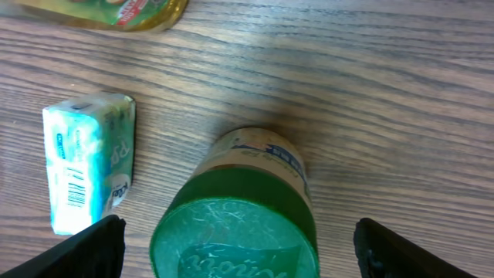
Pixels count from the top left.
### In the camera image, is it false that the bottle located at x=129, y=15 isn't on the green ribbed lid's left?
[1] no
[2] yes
[2] yes

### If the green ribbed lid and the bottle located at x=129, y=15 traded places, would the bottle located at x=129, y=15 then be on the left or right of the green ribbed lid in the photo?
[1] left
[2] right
[2] right

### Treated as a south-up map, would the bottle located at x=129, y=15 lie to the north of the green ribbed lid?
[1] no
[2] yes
[1] no

